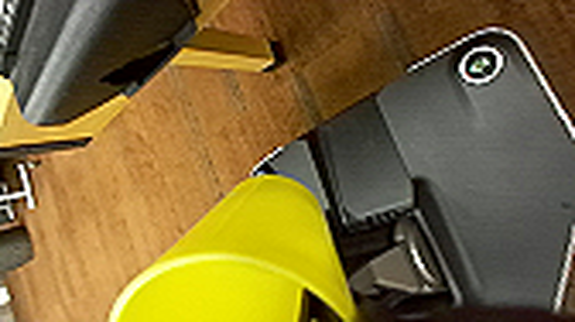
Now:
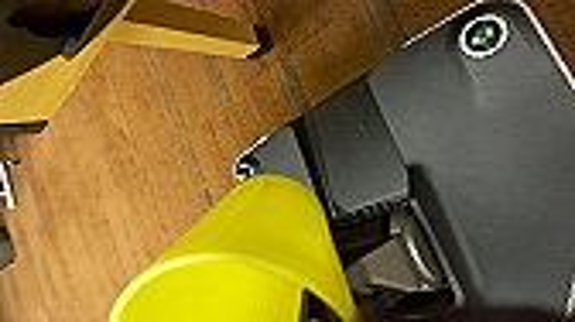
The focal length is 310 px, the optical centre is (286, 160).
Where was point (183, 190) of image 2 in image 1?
[199, 193]
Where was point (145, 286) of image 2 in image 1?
on the gripper
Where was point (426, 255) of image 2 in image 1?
[427, 258]
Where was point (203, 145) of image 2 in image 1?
[220, 151]
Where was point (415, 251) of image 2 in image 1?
[418, 256]
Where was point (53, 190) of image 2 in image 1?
[72, 190]
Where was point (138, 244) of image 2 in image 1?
[155, 245]
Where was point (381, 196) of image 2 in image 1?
[388, 206]
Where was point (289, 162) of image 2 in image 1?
[303, 173]
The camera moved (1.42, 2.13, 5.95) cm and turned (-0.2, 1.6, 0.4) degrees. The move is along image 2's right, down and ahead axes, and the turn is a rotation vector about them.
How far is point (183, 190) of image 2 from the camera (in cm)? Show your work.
Match in image 1: (199, 193)
Lens distortion: small
With the camera's turn undone = (199, 193) rotated by (0.2, -1.6, -0.4) degrees = (190, 193)
Parallax in x = 190 - 183 = 7 px, too small to triangulate
Depth ≈ 144.6 cm
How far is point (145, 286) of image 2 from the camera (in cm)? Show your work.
Match in image 1: it moves with the camera, so can't triangulate
Depth ≈ 10.8 cm
